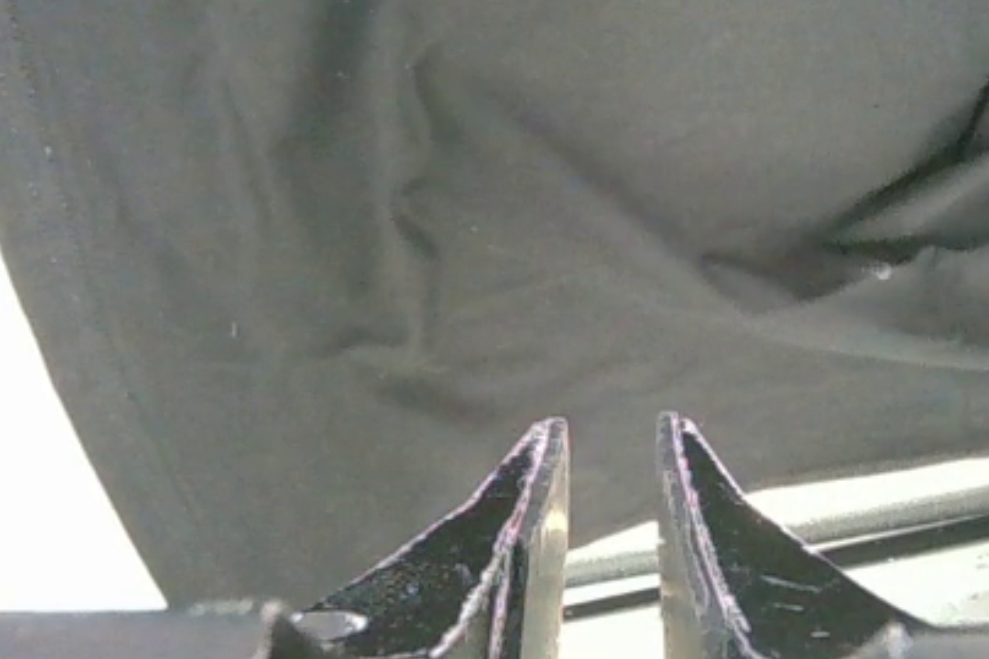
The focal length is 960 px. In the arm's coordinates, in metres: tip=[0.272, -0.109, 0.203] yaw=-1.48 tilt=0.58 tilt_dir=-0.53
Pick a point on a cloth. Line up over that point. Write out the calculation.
Cloth: pixel (840, 94)
Where the gripper would land: (406, 151)
Offset right in the image ~ 0.165 m
Offset up in the image ~ 0.006 m
Image right, in the arm's axes = (cos(yaw), sin(yaw)) = (cos(-1.48), sin(-1.48)) = (0.091, -0.996)
Image up, in the arm's axes = (-sin(yaw), cos(yaw)) = (0.996, 0.091)
Move = offset right * image right + offset up * image up = 0.165 * (0.091, -0.996) + 0.006 * (0.996, 0.091) = (0.021, -0.164) m
Goal = tip + move = (0.272, -0.109) + (0.021, -0.164) = (0.293, -0.273) m
Distance to move = sqrt(0.021**2 + (-0.164)**2) = 0.165 m
Lined up already (within 0.02 m)? 0.165 >= 0.02, so no
